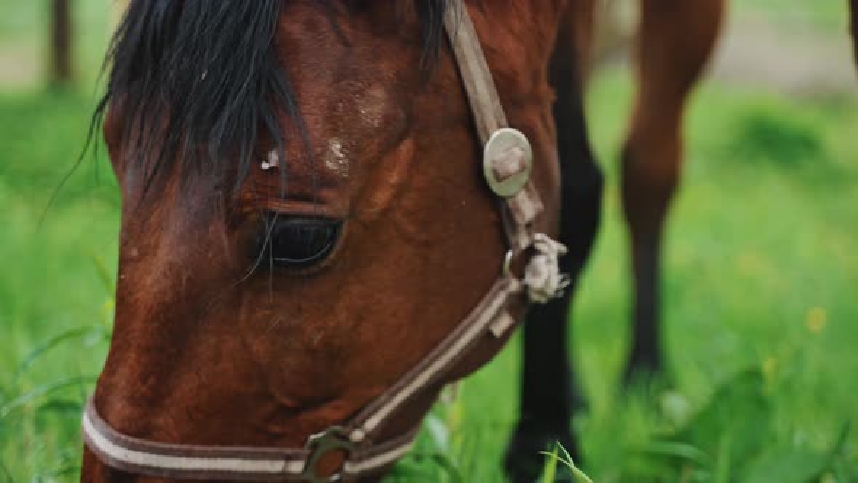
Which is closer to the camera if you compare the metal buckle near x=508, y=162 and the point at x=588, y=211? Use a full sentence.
Looking at the metal buckle near x=508, y=162 and the point at x=588, y=211, what sits nearer the lens is the metal buckle near x=508, y=162.
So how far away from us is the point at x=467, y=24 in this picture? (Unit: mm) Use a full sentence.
In this image, the depth of the point at x=467, y=24 is roughly 1044 millimeters.
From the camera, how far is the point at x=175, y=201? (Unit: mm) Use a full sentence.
Seen from the camera, the point at x=175, y=201 lies at a depth of 997 millimeters.
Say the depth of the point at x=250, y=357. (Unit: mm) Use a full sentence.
The point at x=250, y=357 appears at a camera distance of 1013 millimeters.
